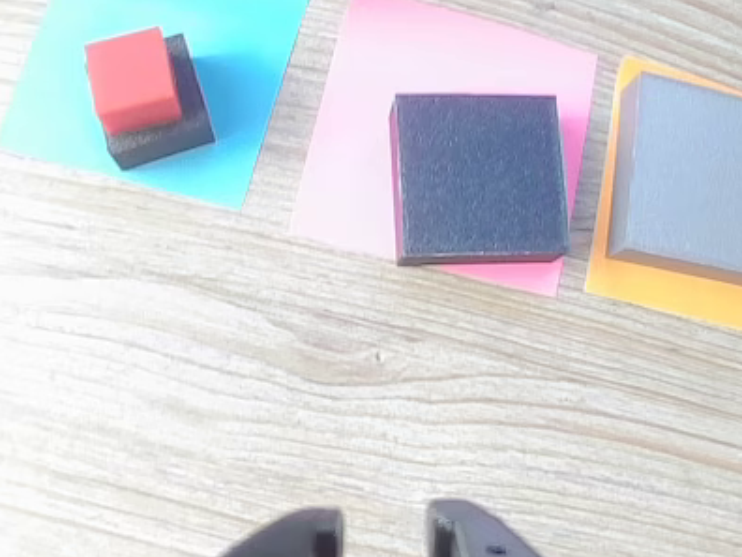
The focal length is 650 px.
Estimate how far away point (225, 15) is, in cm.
33.4
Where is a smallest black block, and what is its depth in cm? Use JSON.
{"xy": [141, 147], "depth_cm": 30.4}
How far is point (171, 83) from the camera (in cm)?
29.5
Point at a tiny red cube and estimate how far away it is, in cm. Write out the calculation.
Location: (132, 81)
Edges: (93, 91), (171, 73)
Size in pixels = √((171 − 93)² + (91 − 73)²) = 80 px
Actual size ≈ 3.6 cm
Depth = focal length × actual size / size in pixels = 650 × 3.6 / 80 = 29.2 cm
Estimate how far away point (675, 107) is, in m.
0.324
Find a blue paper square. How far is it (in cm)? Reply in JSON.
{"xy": [237, 6], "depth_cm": 33.5}
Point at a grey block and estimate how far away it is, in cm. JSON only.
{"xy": [707, 180], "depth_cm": 31.8}
